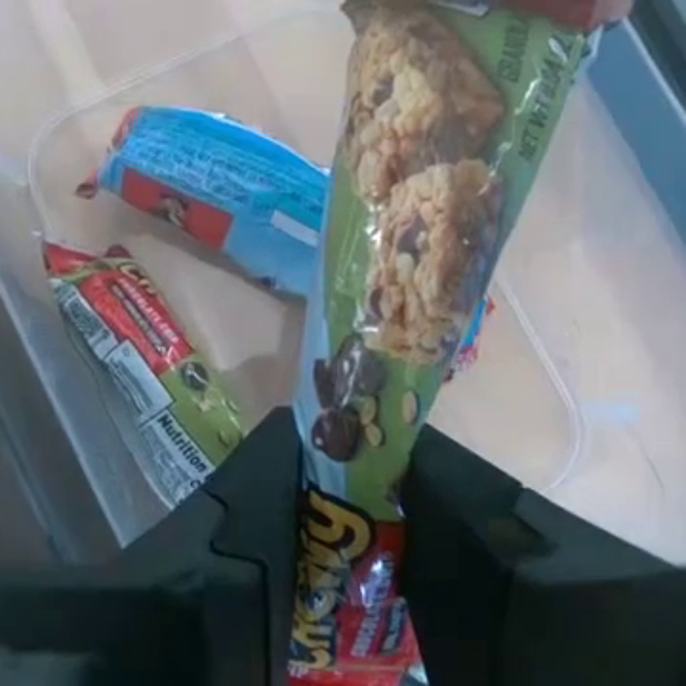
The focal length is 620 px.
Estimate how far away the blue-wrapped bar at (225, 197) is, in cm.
17.3
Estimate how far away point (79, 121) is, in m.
0.199
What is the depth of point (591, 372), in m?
0.197
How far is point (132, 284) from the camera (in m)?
0.169
